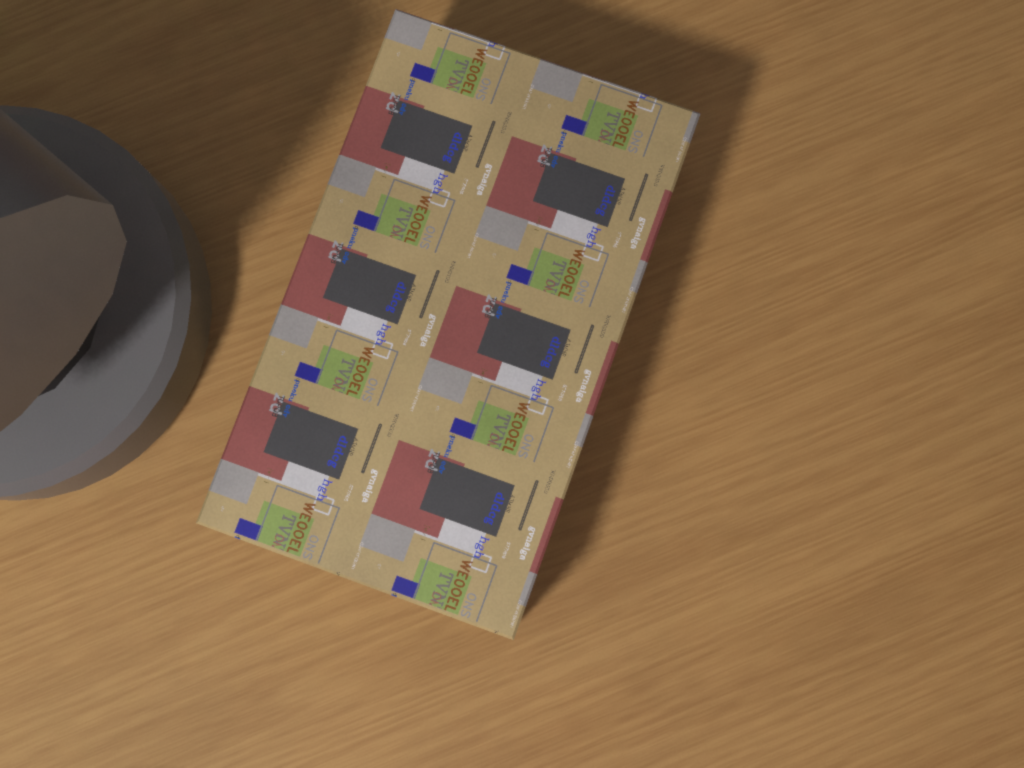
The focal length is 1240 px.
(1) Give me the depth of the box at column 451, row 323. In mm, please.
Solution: 378 mm
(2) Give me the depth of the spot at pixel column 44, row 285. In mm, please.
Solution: 304 mm
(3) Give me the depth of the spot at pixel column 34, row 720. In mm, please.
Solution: 420 mm
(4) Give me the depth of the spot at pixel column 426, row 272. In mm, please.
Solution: 380 mm
